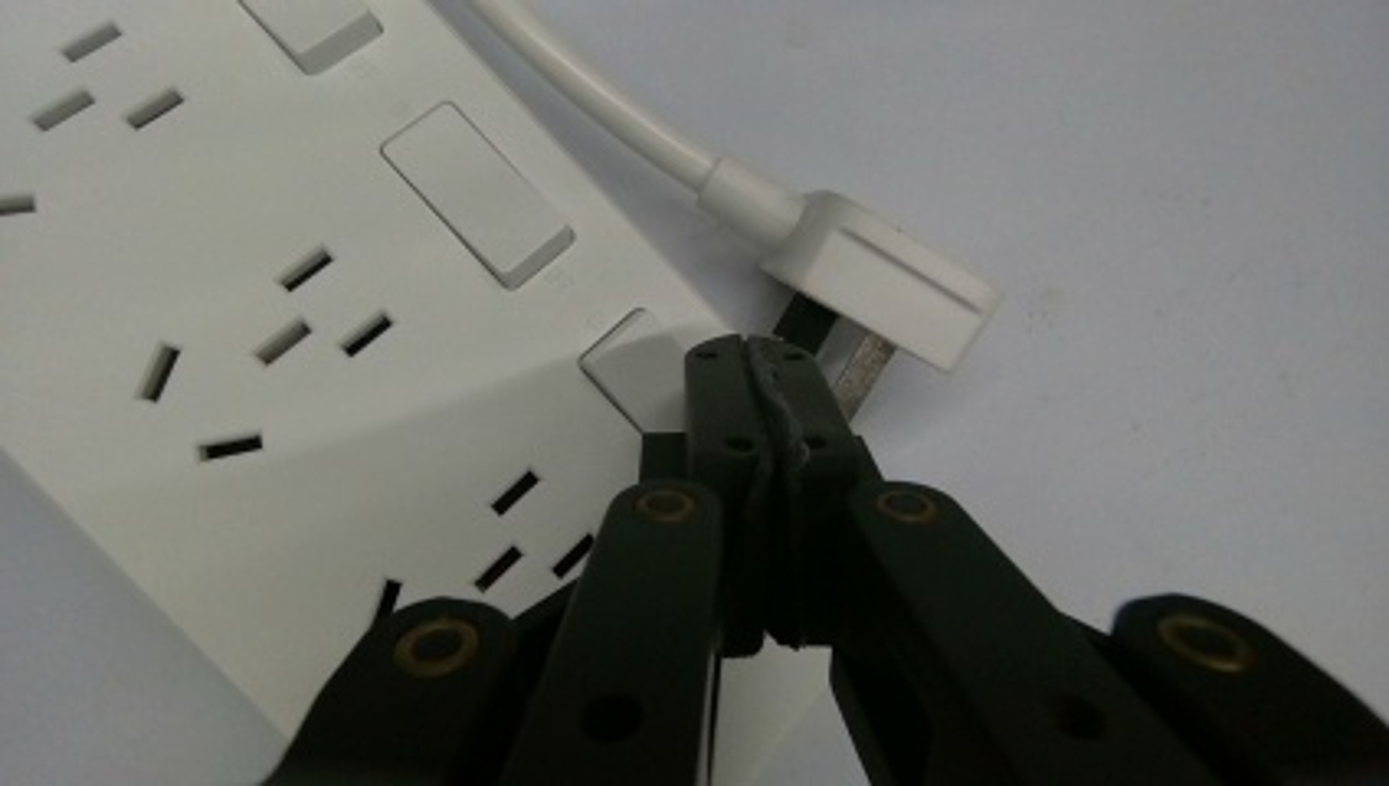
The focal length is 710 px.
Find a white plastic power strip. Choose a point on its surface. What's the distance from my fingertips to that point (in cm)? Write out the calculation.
Where the fingertips would meet: pixel (755, 440), depth ≈ 11.4 cm
White plastic power strip: pixel (309, 417), depth ≈ 10.1 cm
Forward = object depth − fingertip depth = 10.1 − 11.4 = -1.3 cm
Right of the fingertips ≈ -6.4 cm
Down from the fingertips ≈ -0.4 cm
Total distance = √(forward² + right² + down²) = √((-1.3)² + (-6.4)² + (-0.4)²) = 6.5 cm
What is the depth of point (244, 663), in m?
0.094
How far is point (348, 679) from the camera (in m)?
0.055
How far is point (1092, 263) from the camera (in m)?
0.167
